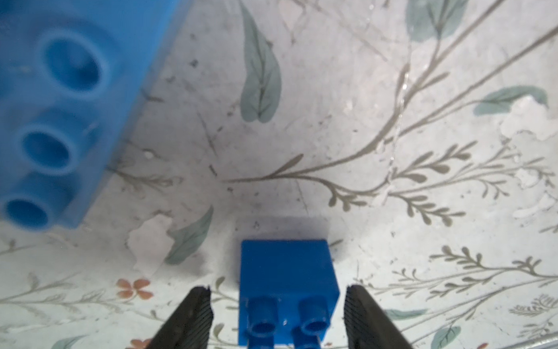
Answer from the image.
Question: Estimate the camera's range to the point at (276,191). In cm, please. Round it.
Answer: ~8 cm

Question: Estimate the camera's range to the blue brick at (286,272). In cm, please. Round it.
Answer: ~9 cm

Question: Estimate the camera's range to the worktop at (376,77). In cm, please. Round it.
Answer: ~6 cm

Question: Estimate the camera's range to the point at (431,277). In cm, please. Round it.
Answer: ~11 cm

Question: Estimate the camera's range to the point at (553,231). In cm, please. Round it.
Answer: ~10 cm

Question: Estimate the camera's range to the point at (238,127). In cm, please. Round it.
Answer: ~7 cm

